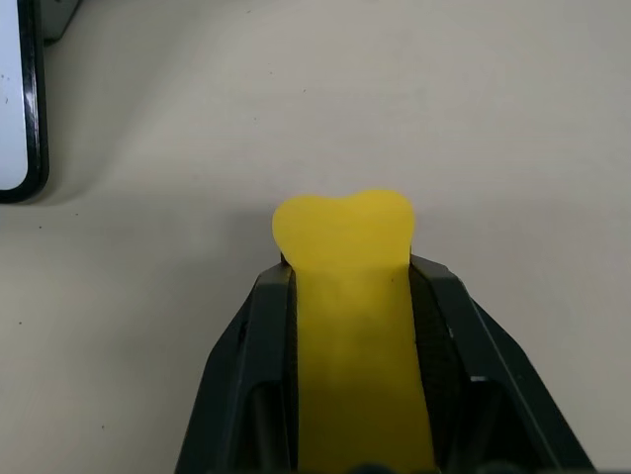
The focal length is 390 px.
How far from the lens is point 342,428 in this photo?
0.077 meters

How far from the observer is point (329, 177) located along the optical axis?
16.5 cm

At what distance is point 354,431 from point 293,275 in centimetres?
3.4

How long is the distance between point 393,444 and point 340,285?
0.034 meters

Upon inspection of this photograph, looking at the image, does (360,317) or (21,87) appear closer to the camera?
(360,317)

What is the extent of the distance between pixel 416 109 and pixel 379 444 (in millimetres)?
152

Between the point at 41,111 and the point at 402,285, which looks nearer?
the point at 402,285

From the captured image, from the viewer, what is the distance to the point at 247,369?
61mm

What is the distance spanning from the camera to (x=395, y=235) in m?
0.096

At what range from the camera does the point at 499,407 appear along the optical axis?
0.062m

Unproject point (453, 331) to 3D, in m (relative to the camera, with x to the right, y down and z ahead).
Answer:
(0.023, 0.016, 0.066)

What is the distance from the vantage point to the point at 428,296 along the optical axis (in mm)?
77

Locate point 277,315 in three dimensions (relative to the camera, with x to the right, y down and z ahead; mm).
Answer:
(-7, 14, 69)

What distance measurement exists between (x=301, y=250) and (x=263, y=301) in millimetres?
23

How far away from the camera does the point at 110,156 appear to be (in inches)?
6.12

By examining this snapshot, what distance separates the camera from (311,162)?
0.546ft

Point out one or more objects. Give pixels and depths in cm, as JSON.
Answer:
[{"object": "eraser", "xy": [346, 298], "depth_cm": 8.7}]

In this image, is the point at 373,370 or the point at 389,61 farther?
the point at 389,61
